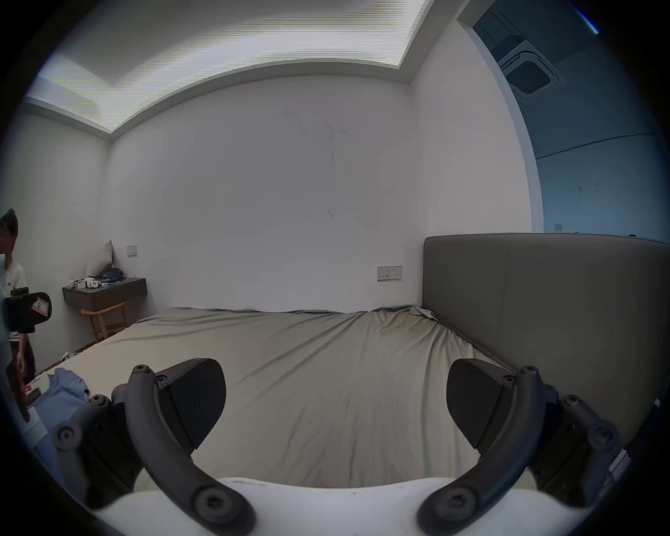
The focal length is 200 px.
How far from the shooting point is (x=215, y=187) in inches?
46.14

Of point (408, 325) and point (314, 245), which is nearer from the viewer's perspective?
point (408, 325)

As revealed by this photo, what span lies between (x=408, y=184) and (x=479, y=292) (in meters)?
0.87

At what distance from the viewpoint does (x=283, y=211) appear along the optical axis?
48.37 inches

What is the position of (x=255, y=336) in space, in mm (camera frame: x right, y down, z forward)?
(-401, 348, 921)

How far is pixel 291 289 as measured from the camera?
50.95 inches

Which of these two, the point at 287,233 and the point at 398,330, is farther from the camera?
the point at 287,233

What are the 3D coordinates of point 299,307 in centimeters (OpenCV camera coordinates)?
(-23.6, 26.7, 131.3)

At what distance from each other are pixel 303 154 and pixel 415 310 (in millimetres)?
1295

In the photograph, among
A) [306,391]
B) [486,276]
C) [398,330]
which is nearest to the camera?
[306,391]

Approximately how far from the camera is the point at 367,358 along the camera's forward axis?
74.5 centimetres

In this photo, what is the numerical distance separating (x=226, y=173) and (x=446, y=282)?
159.0 cm

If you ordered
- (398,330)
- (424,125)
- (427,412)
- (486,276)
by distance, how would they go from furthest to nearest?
(424,125) → (398,330) → (486,276) → (427,412)

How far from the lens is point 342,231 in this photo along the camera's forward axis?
1267mm

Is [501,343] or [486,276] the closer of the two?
[501,343]

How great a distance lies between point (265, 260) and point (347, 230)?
0.57 metres

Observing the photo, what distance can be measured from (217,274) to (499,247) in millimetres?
1610

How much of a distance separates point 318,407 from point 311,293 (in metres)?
0.86

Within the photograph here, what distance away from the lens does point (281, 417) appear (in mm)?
429

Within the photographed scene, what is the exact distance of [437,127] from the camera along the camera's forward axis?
1.02 metres

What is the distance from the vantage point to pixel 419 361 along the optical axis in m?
0.68

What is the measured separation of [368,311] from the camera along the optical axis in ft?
4.34

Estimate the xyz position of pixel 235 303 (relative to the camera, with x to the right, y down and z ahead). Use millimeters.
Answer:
(-703, 250, 1283)
